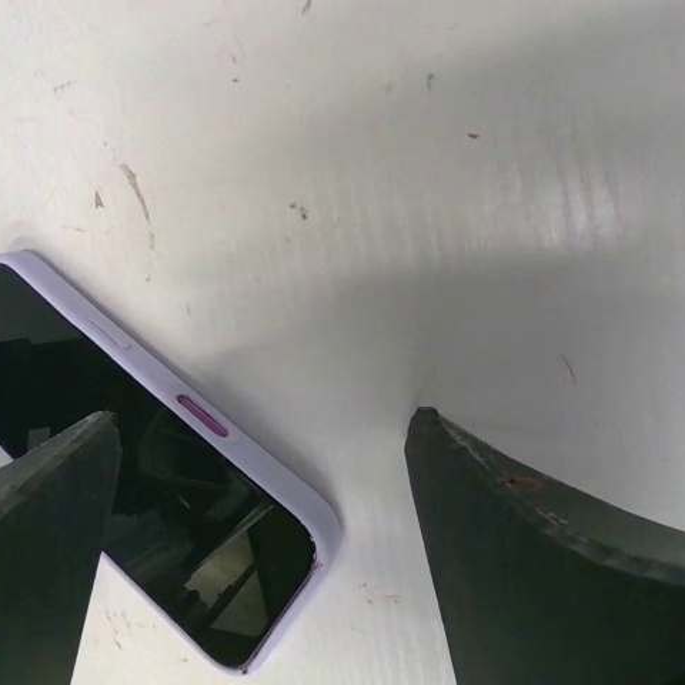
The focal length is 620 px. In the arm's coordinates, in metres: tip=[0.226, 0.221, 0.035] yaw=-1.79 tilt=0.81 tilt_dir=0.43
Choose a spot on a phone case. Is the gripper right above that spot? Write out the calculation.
Phone case: pixel (147, 370)
Spot straight below the gripper: (317, 392)
Gap right in the image ≈ -0.058 m
Gap up in the image ≈ -0.002 m
Image right, in the arm's axes = (cos(yaw), sin(yaw)) = (cos(-1.79), sin(-1.79)) = (-0.217, -0.976)
Image up, in the arm's axes = (-sin(yaw), cos(yaw)) = (0.976, -0.217)
Move = gap right × image right + gap up × image up = -0.058 × (-0.217, -0.976) + (-0.002) × (0.976, -0.217) = (0.011, 0.057) m
New position = tip + move = (0.226, 0.221) + (0.011, 0.057) = (0.237, 0.278) m
Length of the move = √(0.011² + 0.057²) = 0.058 m
Lined up (within 0.02 m)? 0.058 ≥ 0.02, so no
